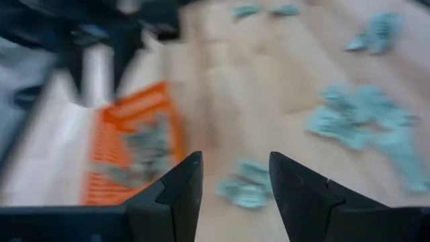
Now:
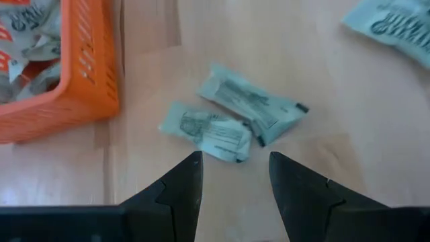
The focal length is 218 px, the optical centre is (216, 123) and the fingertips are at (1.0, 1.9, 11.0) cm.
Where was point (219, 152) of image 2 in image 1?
[245, 203]
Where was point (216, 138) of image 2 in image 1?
[243, 196]
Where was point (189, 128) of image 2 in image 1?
[229, 192]
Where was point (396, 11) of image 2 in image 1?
[330, 119]
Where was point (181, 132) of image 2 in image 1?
[224, 194]
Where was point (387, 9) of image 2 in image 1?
[326, 119]
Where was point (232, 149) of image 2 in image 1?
[253, 201]
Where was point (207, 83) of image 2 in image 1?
[237, 166]
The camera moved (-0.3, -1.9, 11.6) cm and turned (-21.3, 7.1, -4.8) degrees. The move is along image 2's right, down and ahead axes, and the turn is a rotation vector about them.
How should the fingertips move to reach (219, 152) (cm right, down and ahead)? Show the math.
Same point in image 1: (245, 203)
Lens distortion: small
With the camera's turn undone = (245, 203) rotated by (21.3, -7.1, 4.8) degrees = (214, 119)
Disparity in y = 119 - 152 = -33 px
Pixels from centre = 119 - 123 = -4 px
Depth = (focal length * move down - pixels from centre * move ahead) / disparity = (218 * (-1.9) - (-4) * 11.6) / (-33) = (-414.2 - (-46.4)) / (-33) = -367.8 / (-33) = 11.1 cm
Right of the camera = (x - centre x) * depth / focal length = (219 - 216) * 11.1 / 218 = 0.2 cm
Down from the camera = (y - centre y) * depth / focal length = (152 - 123) * 11.1 / 218 = 1.5 cm
From the fingertips = (right, down, depth) - fingertips = (0.2, 1.5, 11.1) - (1.0, 1.9, 11.0) = (-0.8, -0.4, 0.1) cm
If I closed now, would that point be between the fingertips? yes
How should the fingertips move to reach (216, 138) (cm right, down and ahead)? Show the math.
Same point in image 1: (243, 196)
Lens distortion: small
With the camera's turn undone = (243, 196) rotated by (21.3, -7.1, 4.8) degrees = (212, 113)
Disparity in y = 113 - 138 = -25 px
Pixels from centre = 113 - 123 = -10 px
Depth = (focal length * move down - pixels from centre * move ahead) / disparity = (218 * (-1.9) - (-10) * 11.6) / (-25) = (-414.2 - (-116)) / (-25) = -298.2 / (-25) = 11.9 cm
Right of the camera = (x - centre x) * depth / focal length = (216 - 216) * 11.9 / 218 = 0.0 cm
Down from the camera = (y - centre y) * depth / focal length = (138 - 123) * 11.9 / 218 = 0.8 cm
From the fingertips = (right, down, depth) - fingertips = (0.0, 0.8, 11.9) - (1.0, 1.9, 11.0) = (-1.0, -1.1, 0.9) cm
If I closed now, would that point be between the fingertips? maybe
